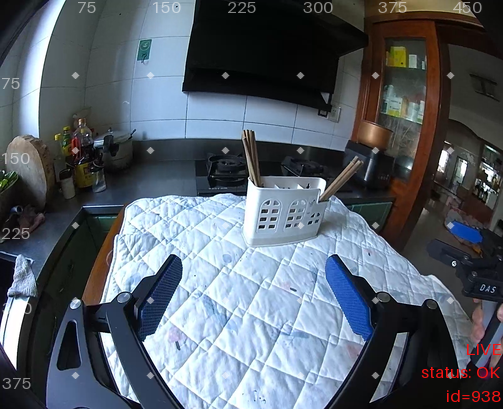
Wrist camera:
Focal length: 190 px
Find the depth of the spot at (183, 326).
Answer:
The distance between the lens and the spot at (183, 326) is 23.4 cm.
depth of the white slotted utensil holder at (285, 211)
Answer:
Along the camera's viewing axis, the white slotted utensil holder at (285, 211) is 40.1 cm out.
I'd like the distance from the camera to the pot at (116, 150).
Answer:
The camera depth at the pot at (116, 150) is 68.9 cm.
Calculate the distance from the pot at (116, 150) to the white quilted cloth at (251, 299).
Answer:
distance from the pot at (116, 150) to the white quilted cloth at (251, 299) is roughly 83.0 cm
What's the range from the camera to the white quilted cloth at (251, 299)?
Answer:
Looking through the camera, the white quilted cloth at (251, 299) is about 30.0 cm away.
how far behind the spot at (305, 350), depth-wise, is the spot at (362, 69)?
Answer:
The spot at (362, 69) is more remote from the camera than the spot at (305, 350) by 82.2 cm.
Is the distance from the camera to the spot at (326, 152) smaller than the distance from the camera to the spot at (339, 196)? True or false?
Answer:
false
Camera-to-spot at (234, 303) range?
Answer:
The depth of the spot at (234, 303) is 28.8 cm.
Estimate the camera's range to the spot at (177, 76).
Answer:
The spot at (177, 76) has a depth from the camera of 81.1 cm.
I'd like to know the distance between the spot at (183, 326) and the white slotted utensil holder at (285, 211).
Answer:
Between the spot at (183, 326) and the white slotted utensil holder at (285, 211), the distance is 29.2 cm.
